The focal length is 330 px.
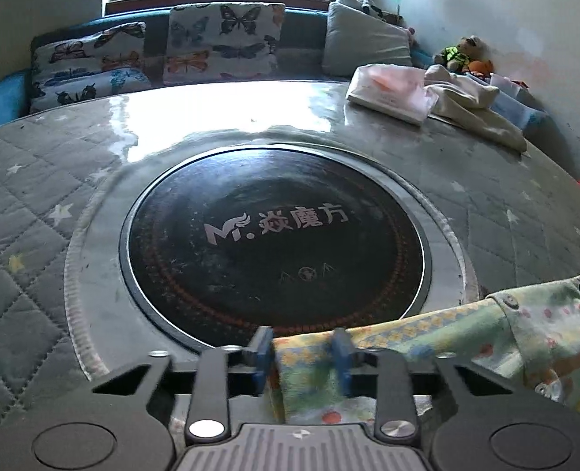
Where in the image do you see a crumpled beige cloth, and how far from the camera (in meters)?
[473,109], 0.509 meters

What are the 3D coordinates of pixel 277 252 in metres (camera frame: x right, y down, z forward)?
(-0.009, 0.012, 0.230)

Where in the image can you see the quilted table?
(14, 219)

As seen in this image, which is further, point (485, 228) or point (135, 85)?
point (135, 85)

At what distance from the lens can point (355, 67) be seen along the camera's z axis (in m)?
1.724

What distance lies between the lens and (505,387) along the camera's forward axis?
0.064 meters

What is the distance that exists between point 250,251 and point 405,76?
372 mm

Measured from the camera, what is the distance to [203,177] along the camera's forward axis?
0.285 m

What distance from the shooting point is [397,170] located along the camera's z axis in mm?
335

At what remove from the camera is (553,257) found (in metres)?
0.265

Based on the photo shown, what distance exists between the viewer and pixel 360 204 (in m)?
0.283

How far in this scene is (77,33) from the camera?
3.911ft

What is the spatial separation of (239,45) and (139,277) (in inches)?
65.54

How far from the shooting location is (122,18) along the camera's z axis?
1268mm

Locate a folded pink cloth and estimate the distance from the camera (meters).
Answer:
(389, 91), 0.441 meters

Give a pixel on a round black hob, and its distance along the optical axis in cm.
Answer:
[275,245], 23.4 cm

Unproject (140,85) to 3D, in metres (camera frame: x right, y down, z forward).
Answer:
(-0.710, -0.715, 1.323)

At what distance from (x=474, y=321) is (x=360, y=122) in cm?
32.4

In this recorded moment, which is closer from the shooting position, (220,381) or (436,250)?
(220,381)

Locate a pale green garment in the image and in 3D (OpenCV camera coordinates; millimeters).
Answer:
(544,342), at (164, 67, 156)

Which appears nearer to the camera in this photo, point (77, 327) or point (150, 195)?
point (77, 327)

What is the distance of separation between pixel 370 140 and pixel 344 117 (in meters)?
0.069
